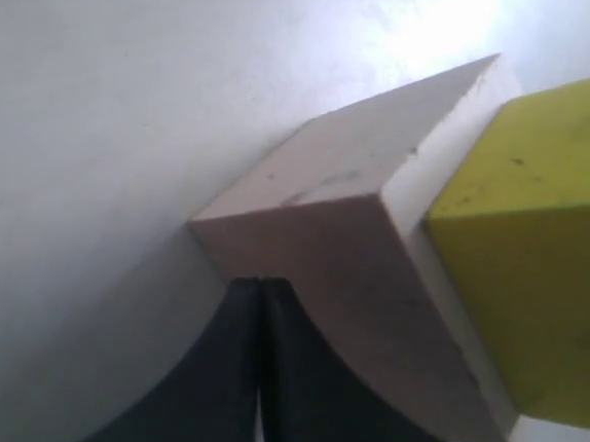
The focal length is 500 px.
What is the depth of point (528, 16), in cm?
36.2
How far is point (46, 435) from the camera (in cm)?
13.5
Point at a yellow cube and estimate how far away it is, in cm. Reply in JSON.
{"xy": [518, 267], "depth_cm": 10.5}
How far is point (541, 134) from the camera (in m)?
0.12
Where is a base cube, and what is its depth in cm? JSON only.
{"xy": [343, 236], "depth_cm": 12.2}
